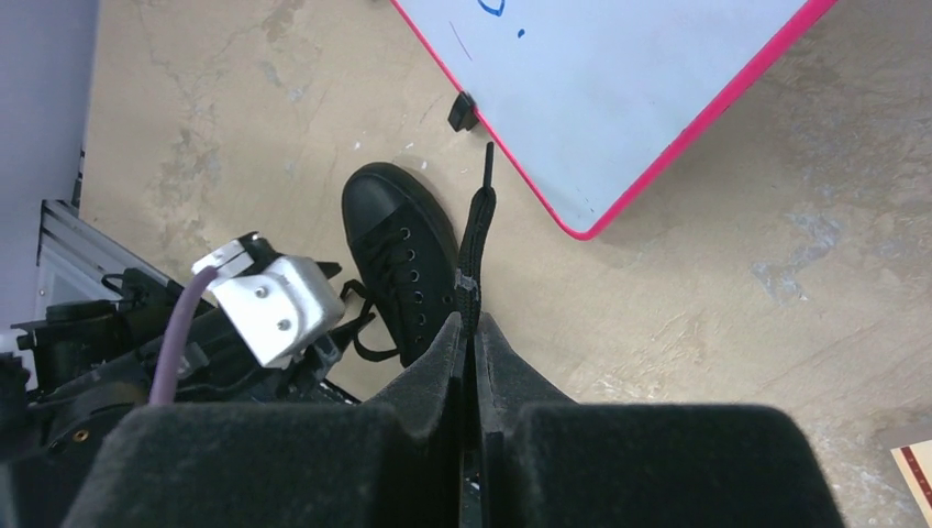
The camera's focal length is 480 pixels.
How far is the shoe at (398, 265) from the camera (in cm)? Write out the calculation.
Actual size ≈ 15.2 cm
Endpoints: (398, 354), (400, 168)
Apparent size = √((400 - 398)² + (354 - 168)²) = 186 px
Distance = focal length · actual size / apparent size = 480 · 15.2 / 186 = 39.2 cm
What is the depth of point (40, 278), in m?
0.664
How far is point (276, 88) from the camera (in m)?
0.453
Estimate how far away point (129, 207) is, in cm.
57.2
